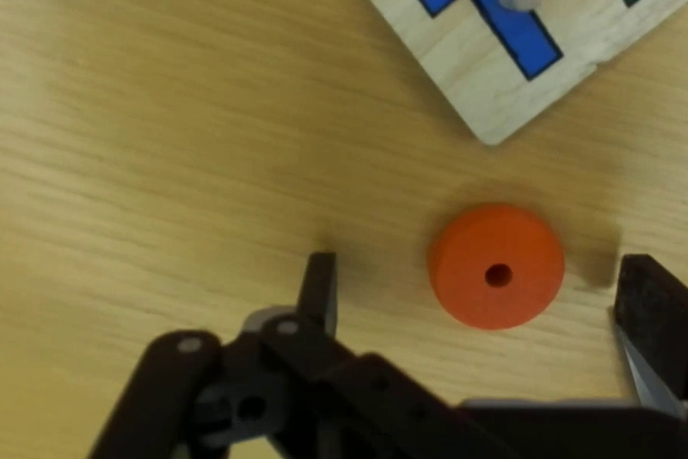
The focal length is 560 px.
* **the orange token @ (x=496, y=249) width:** 0.04m
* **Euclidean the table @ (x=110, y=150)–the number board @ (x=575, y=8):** 0.12m
